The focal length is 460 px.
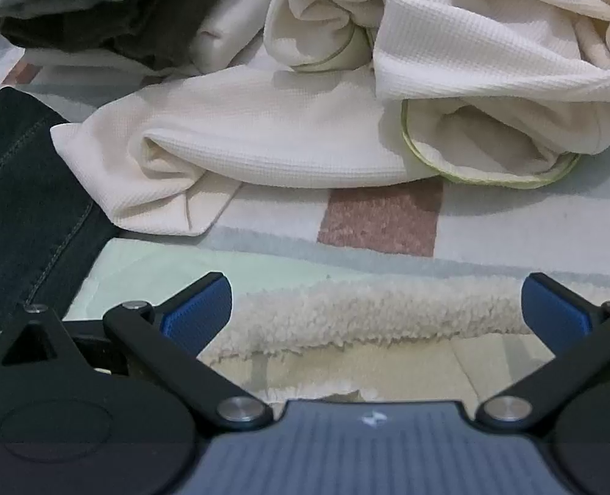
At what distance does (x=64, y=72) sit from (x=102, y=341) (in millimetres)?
449

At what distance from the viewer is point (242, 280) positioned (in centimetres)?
27.6

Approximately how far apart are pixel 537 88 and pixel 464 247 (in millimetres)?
104

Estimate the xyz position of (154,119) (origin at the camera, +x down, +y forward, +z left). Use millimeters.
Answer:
(-94, 328, 118)

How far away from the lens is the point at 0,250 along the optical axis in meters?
0.318

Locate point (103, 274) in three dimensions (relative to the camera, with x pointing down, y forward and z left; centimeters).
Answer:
(2.2, 29.4, 14.0)

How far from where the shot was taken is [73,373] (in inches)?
2.85

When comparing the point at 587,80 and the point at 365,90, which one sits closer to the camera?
the point at 587,80

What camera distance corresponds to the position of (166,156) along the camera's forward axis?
315 mm

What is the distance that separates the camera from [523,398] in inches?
2.54

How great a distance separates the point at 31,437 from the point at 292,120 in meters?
0.287

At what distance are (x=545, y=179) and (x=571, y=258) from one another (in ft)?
0.183

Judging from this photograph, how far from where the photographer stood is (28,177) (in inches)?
13.81

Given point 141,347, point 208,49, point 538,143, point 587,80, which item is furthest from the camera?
point 208,49

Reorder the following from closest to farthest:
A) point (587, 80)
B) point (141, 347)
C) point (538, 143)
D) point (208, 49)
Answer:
1. point (141, 347)
2. point (587, 80)
3. point (538, 143)
4. point (208, 49)

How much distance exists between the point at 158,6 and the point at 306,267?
223 mm

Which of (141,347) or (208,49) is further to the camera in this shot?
(208,49)

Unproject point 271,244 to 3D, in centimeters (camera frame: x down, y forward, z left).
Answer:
(-0.2, 28.6, 2.1)

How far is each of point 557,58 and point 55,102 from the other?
44.8 centimetres

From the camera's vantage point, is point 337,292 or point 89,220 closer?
point 337,292

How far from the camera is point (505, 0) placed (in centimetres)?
22.8

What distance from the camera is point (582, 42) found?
230 mm

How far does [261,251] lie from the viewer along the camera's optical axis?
28.5cm
